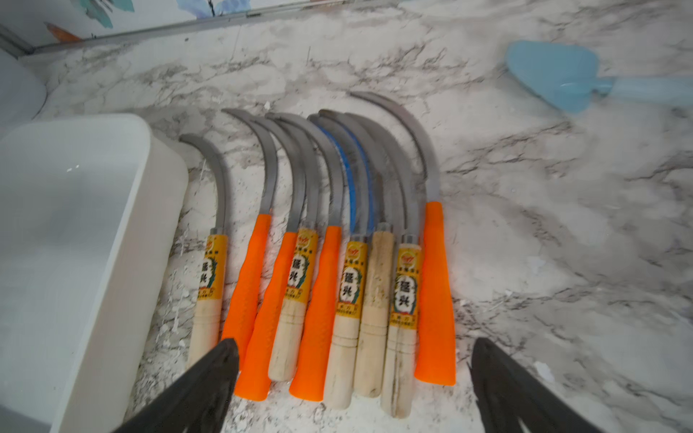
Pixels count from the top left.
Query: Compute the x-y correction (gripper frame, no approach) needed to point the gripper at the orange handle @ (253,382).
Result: 84 mm left, 132 mm down
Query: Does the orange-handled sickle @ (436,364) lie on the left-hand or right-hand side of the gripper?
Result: Right
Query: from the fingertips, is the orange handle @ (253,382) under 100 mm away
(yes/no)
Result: No
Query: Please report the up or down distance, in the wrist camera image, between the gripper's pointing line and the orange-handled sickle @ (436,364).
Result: 92 mm down
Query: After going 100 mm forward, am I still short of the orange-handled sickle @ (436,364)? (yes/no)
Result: No
